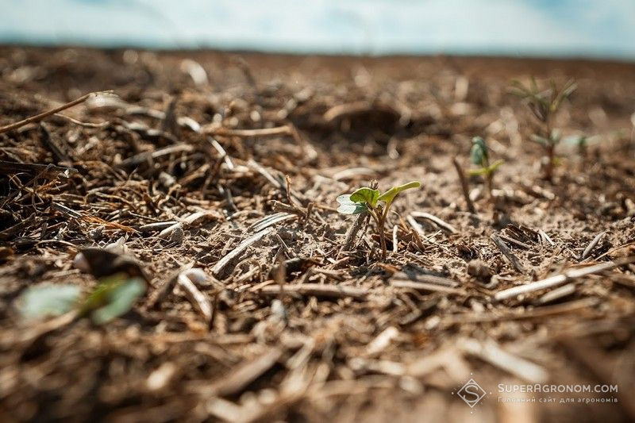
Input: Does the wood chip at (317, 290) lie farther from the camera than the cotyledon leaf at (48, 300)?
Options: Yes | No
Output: Yes
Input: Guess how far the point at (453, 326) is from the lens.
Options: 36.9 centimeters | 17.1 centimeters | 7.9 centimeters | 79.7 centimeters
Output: 17.1 centimeters
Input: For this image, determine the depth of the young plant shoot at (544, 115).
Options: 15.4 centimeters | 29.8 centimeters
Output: 29.8 centimeters
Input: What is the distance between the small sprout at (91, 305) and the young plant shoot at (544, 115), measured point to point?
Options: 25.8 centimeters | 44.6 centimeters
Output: 25.8 centimeters
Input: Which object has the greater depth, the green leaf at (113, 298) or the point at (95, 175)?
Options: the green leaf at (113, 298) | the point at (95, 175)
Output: the point at (95, 175)
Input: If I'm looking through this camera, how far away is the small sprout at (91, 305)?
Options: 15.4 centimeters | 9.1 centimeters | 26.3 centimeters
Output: 15.4 centimeters
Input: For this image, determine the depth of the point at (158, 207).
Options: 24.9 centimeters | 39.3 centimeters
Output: 24.9 centimeters
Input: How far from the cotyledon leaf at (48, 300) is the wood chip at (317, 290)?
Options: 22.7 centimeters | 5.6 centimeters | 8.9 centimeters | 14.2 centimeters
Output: 8.9 centimeters
